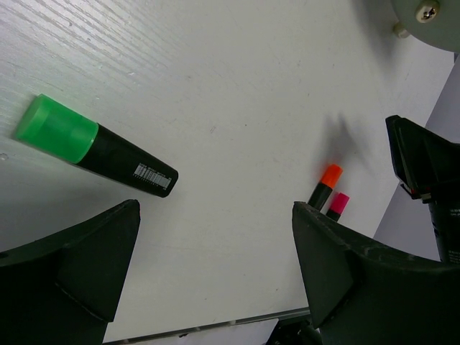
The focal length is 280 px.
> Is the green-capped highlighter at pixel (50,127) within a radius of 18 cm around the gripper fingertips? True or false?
True
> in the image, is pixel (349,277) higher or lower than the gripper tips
Lower
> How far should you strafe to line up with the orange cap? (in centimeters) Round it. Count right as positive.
16
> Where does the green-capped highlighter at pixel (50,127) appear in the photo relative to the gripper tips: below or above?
Above
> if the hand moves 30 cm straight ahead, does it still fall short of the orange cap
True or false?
False
